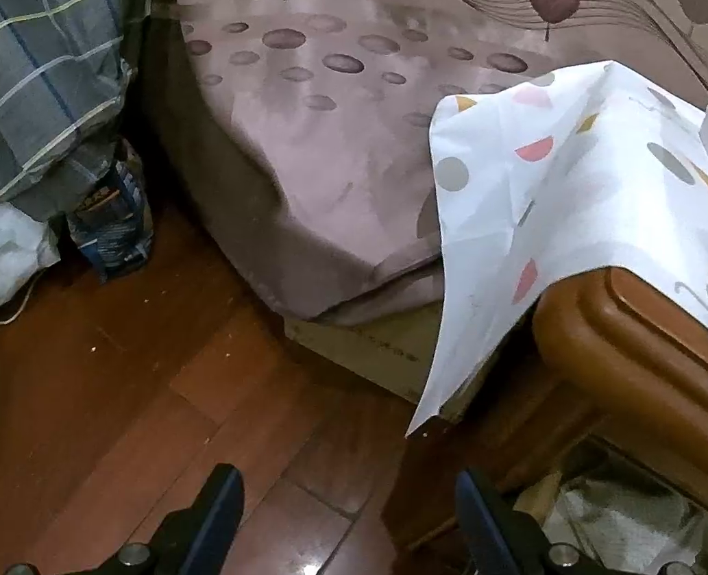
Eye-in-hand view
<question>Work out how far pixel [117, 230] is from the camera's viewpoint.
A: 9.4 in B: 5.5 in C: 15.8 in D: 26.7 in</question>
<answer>D</answer>
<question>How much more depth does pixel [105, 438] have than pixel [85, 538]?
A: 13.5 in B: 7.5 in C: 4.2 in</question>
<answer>C</answer>
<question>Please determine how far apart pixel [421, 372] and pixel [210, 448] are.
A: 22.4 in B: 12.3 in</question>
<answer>B</answer>
